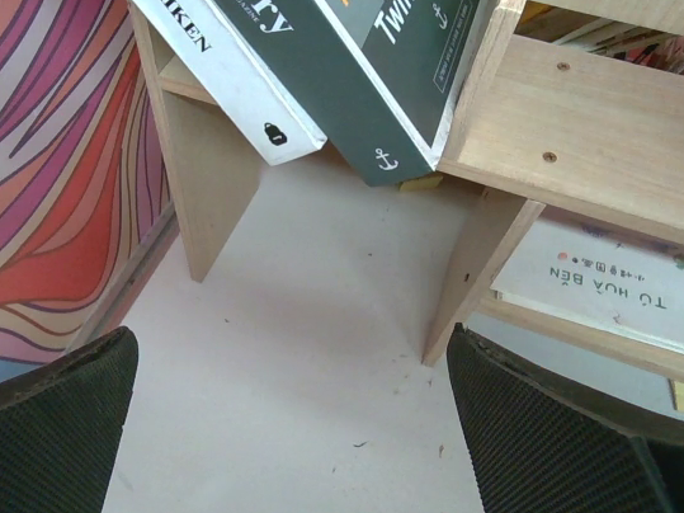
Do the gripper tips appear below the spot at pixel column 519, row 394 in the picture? No.
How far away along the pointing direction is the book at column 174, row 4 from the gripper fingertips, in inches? The book at column 174, row 4 is 5.4 in ahead.
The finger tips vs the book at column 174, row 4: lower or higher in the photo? The finger tips are lower in the photo.
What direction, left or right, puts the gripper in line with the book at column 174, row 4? I'm going with left.
